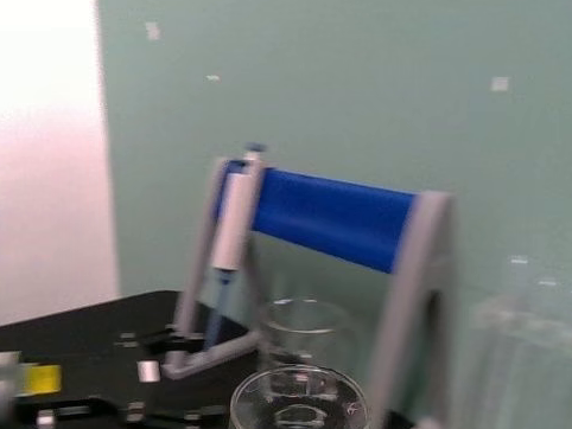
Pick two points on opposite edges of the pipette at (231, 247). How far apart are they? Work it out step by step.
True size ≈ 3.5 cm
Edge pixels: (213, 244), (244, 249)
Size in the image = √((244 - 213)² + (249 - 244)²) = 31 px
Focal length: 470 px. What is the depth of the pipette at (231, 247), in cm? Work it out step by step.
Distance from the camera = focal length × true size / size in the image = 470 × 3.5 / 31 = 53.1 cm
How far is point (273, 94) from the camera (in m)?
0.602
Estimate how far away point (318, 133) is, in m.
0.558
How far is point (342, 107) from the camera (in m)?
0.524
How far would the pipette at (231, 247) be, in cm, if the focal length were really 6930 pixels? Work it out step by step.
Distance from the camera = focal length × true size / size in the image = 6930 × 3.5 / 31 = 782.4 cm
